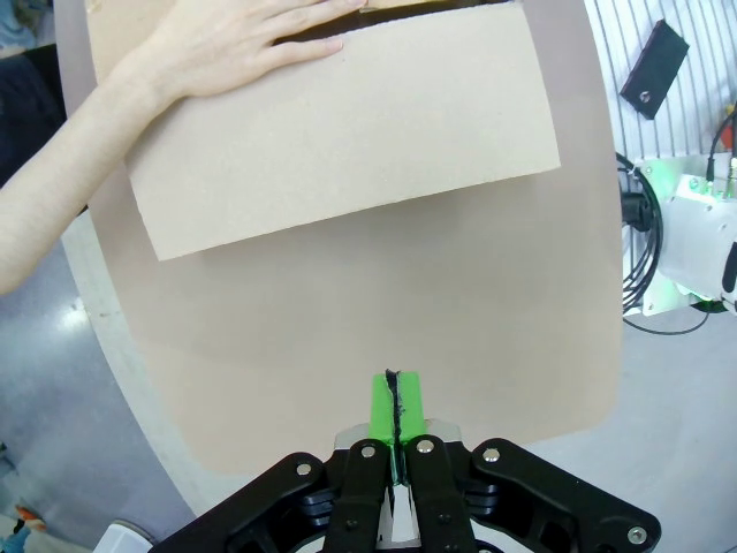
Input: Is point (86,159) nearer than 0.099 metres to the camera or not?
Output: No
Input: camera to point (613,393) distance pls
Report lengths in m.
Output: 0.451
Input: For the log: distance between point (305,275) and point (109,35)? Report lengths in m.
Output: 0.309
